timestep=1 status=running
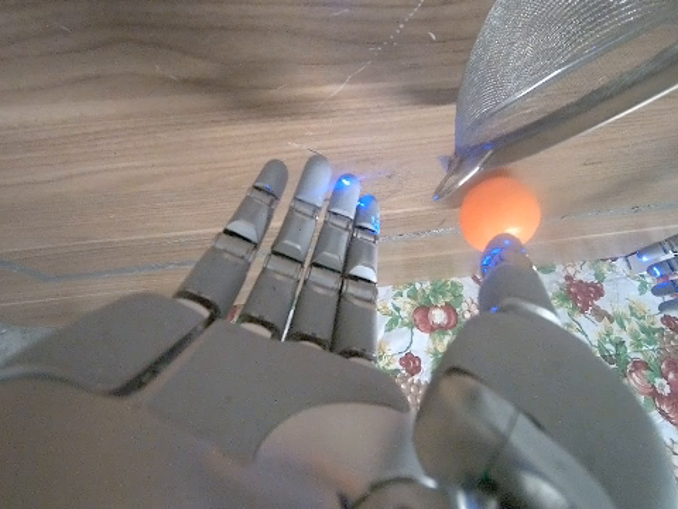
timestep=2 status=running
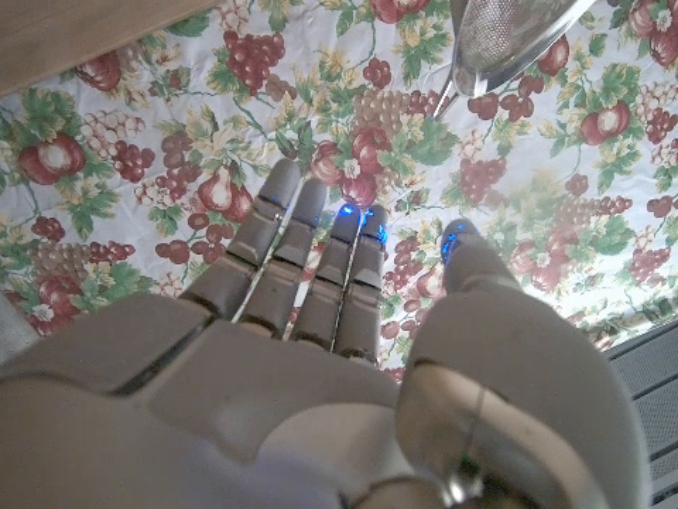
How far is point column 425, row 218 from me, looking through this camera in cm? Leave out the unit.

58.3

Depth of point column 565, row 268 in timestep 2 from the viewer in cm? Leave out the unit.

62.9

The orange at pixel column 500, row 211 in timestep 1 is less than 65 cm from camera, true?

Yep

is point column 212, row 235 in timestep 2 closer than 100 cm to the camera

Yep

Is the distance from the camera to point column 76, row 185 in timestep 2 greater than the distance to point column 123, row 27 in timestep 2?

Yep

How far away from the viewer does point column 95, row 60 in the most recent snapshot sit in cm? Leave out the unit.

48.1

